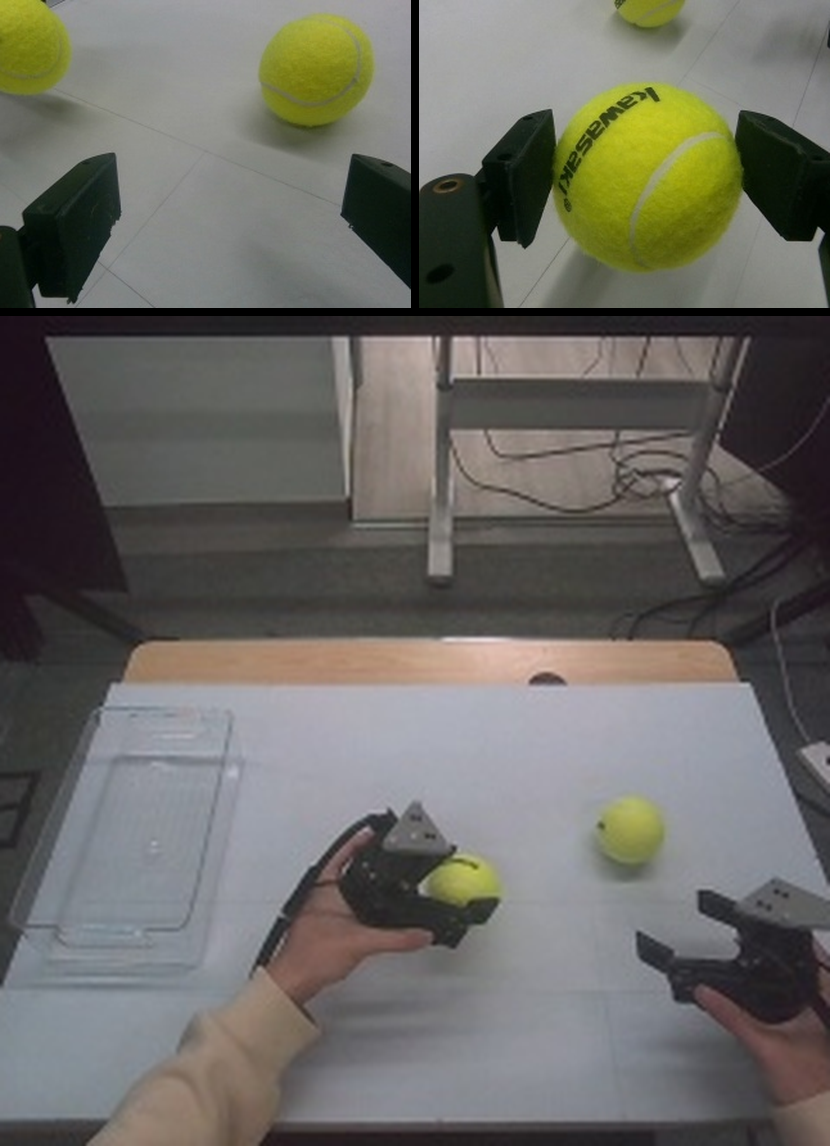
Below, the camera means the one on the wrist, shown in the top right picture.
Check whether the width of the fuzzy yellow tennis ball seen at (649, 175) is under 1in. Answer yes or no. No.
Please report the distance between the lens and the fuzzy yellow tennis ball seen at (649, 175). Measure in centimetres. The fuzzy yellow tennis ball seen at (649, 175) sits about 6.6cm away.
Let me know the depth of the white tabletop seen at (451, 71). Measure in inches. Its depth is about 8.0in.
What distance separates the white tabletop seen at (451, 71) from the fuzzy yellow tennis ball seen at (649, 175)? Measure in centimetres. That's roughly 20.3cm.
